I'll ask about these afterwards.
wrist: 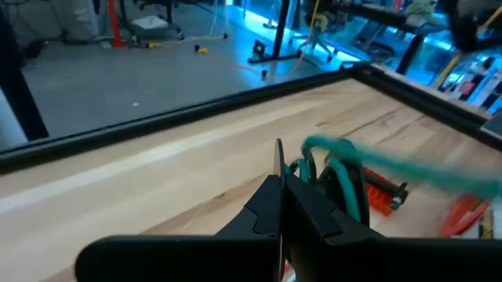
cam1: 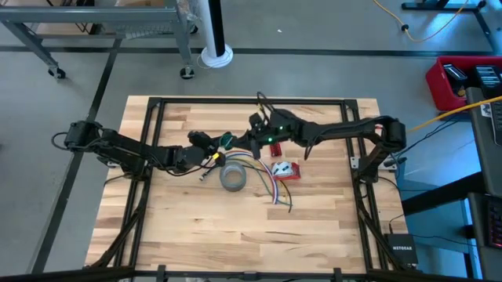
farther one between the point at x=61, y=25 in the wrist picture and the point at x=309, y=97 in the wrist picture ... the point at x=61, y=25 in the wrist picture
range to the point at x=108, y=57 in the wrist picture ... 2.49 m
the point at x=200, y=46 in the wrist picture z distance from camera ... 3.11 m
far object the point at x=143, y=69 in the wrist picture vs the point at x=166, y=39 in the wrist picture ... the point at x=166, y=39 in the wrist picture
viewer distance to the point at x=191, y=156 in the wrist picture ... 0.33 m
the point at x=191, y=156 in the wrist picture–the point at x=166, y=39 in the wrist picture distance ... 3.27 m
